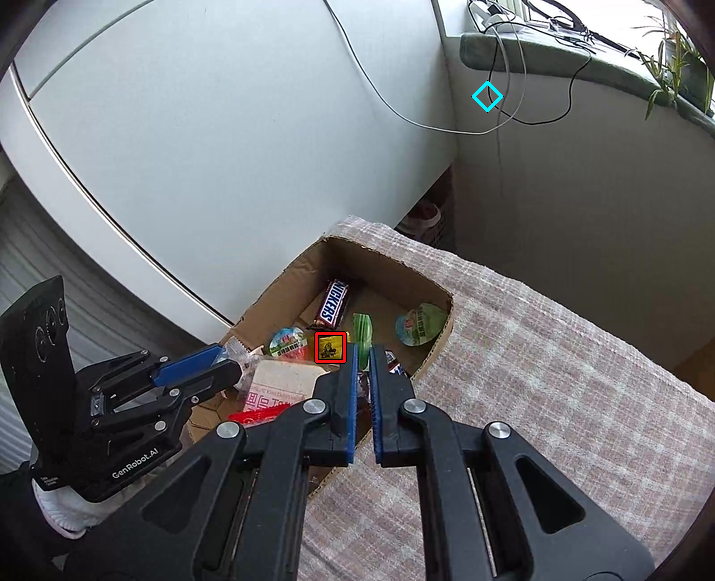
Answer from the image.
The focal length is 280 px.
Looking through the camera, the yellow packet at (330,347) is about 269mm away.
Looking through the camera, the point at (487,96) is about 421mm away.
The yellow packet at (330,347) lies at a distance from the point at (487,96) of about 551mm.
